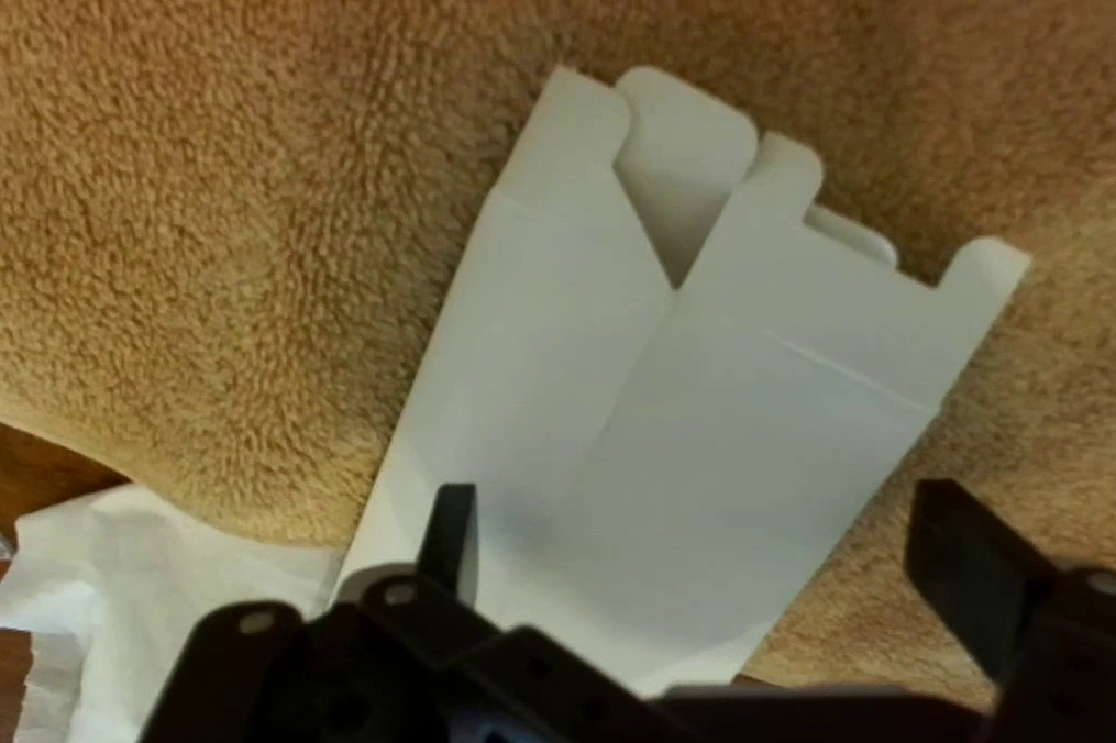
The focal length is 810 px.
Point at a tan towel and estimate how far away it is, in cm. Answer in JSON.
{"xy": [222, 276], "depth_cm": 16.7}
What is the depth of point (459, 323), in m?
0.155
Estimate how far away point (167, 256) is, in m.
0.165
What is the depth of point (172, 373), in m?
0.176
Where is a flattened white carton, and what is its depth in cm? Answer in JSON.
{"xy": [662, 440], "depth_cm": 14.8}
